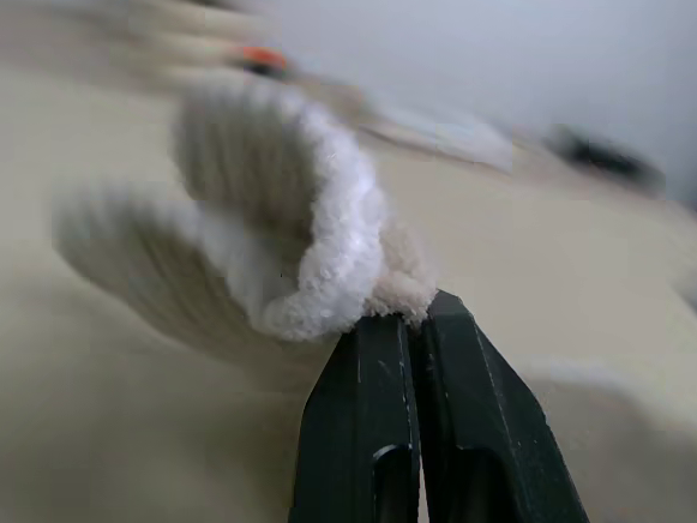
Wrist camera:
What's the range from the camera to the surface at x=630, y=104?
A: 79.6 centimetres
B: 111.8 centimetres
Answer: A
The surface at x=637, y=427 vs the surface at x=328, y=138: how much deeper into the scene is the first?
A: 18.5 centimetres
B: 9.8 centimetres
Answer: A
How far from the camera would you say the surface at x=538, y=460 is?
A: 3.2 centimetres
B: 5.9 centimetres
C: 1.7 centimetres
Answer: B
Distance of the surface at x=328, y=138 relative to the surface at x=688, y=78?
A: 221.2 centimetres
B: 96.6 centimetres
C: 146.1 centimetres
D: 334.7 centimetres
Answer: B
how far is it the surface at x=630, y=104 to the surface at x=637, y=427
A: 128.1 centimetres
B: 228.5 centimetres
C: 71.9 centimetres
D: 407.3 centimetres
Answer: C
Which has more distance from the camera: the surface at x=426, y=311 or the surface at x=688, y=78?
A: the surface at x=426, y=311
B: the surface at x=688, y=78
Answer: B
